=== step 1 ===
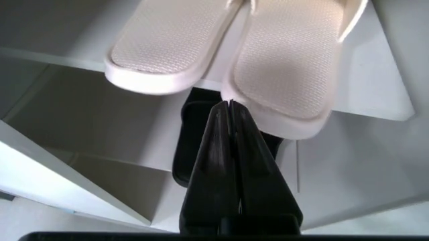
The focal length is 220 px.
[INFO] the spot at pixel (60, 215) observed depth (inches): 25.3
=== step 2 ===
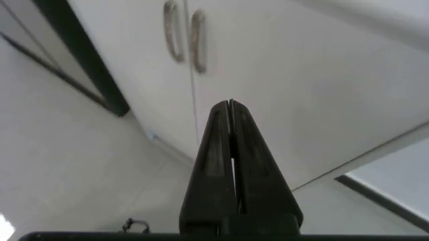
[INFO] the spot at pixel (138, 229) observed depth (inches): 32.1
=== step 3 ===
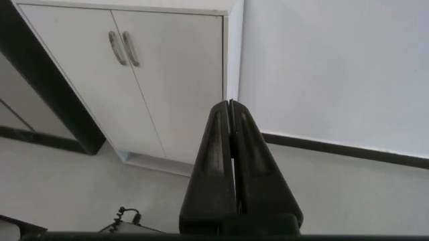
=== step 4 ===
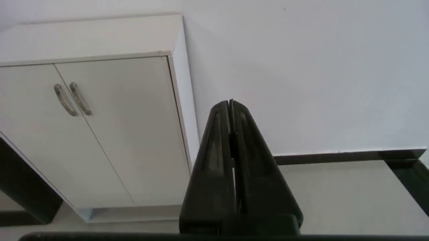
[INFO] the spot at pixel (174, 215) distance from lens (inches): 36.8
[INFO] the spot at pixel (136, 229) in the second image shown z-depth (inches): 32.2
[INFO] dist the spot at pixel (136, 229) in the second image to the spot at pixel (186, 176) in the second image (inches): 10.4
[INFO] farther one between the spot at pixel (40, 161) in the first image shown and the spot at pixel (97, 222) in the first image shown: spot at pixel (97, 222) in the first image shown
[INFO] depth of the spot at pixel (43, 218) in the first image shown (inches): 25.3
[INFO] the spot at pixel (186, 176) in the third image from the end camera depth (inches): 34.3
